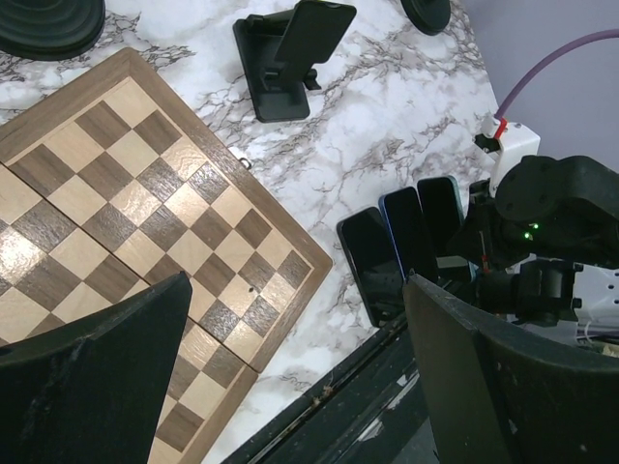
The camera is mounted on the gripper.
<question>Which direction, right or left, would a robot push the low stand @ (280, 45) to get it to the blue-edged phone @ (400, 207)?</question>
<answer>Right.</answer>
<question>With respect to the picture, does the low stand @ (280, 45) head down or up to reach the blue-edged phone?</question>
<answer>Down.</answer>
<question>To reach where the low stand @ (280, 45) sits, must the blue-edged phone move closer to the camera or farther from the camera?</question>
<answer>Closer.</answer>
